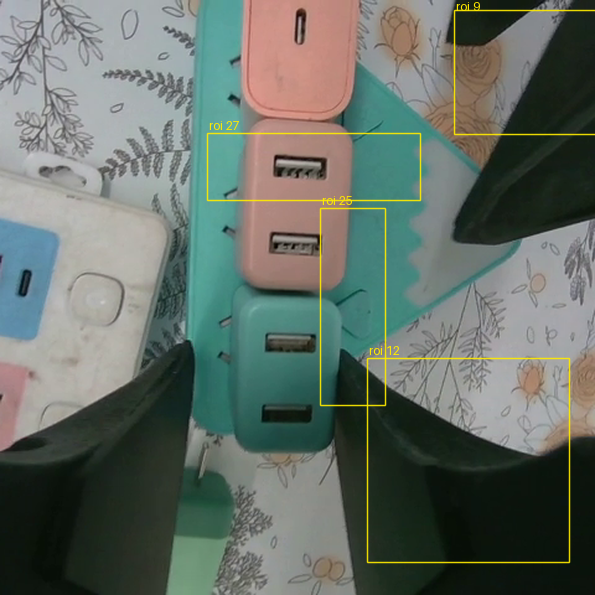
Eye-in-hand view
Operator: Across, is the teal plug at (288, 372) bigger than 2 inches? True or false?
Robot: false
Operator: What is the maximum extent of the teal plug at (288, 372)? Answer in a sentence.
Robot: The actual length of the teal plug at (288, 372) is close to 1.6 inches.
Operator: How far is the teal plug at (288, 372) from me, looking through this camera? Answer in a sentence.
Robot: The teal plug at (288, 372) lies at roughly 4.8 inches from the camera.
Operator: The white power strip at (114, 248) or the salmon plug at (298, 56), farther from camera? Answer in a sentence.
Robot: Of the white power strip at (114, 248) and the salmon plug at (298, 56), the more remote from the camera is the white power strip.
